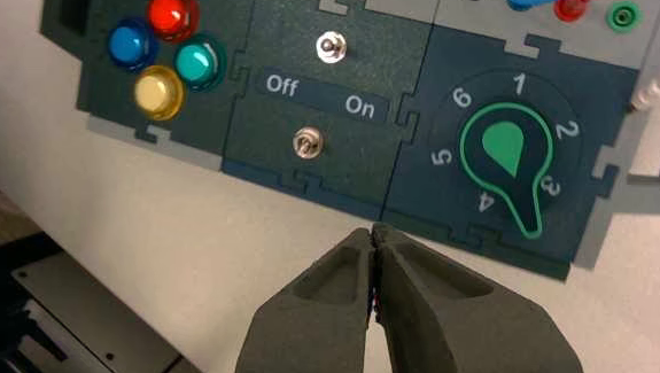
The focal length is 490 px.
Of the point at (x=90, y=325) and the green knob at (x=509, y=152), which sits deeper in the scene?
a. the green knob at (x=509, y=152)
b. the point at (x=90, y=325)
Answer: b
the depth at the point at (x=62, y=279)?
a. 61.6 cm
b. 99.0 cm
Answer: a
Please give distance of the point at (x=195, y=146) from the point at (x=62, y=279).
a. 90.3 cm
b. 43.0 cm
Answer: b
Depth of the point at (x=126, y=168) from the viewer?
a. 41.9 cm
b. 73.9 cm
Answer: a
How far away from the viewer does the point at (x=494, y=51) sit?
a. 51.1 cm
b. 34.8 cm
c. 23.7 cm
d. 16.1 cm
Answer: c
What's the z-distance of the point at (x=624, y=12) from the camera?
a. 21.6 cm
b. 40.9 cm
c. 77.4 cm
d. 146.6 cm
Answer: a
